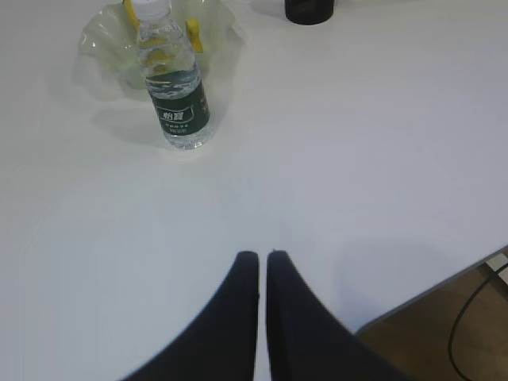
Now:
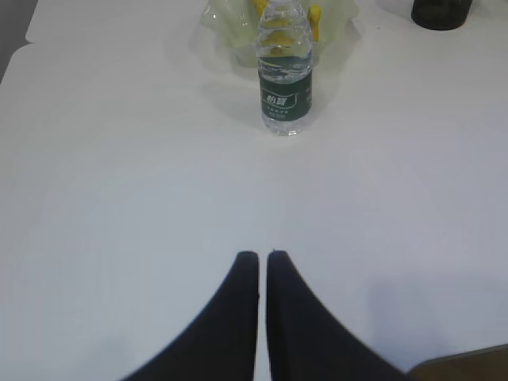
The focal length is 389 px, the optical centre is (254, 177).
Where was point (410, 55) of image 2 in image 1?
[292, 52]
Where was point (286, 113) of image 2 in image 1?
[186, 126]
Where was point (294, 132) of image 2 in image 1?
[199, 144]
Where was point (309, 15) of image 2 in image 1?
[188, 28]
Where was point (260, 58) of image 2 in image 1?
[147, 78]
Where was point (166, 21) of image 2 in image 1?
[42, 56]
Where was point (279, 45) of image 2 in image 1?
[163, 62]
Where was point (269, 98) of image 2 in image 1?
[165, 115]
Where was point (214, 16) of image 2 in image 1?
[94, 44]
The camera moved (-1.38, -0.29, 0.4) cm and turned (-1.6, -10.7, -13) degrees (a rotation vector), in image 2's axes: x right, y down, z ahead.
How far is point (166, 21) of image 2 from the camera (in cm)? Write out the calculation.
Match in image 1: (42, 56)
Lens distortion: small
Without the rotation = (42, 56) rotated by (1.6, 10.7, 13) degrees = (157, 19)
Parallax in x = 157 − 166 = -9 px, too small to triangulate
Estimated depth ≈ 66.2 cm
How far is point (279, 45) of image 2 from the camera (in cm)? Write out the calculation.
Match in image 1: (163, 62)
Lens distortion: small
Without the rotation = (163, 62) rotated by (1.6, 10.7, 13) degrees = (265, 43)
Parallax in x = 265 − 279 = -14 px
Pixels from centre = 265 − 254 = 11 px
Depth = (focal length × move right − pixels from centre × move ahead) ÷ parallax = (389 × (-1.38) − 11 × 0.4) ÷ (-14) = (-536.82 − 4.4) ÷ (-14) = -541.22 ÷ (-14) = 38.7 cm
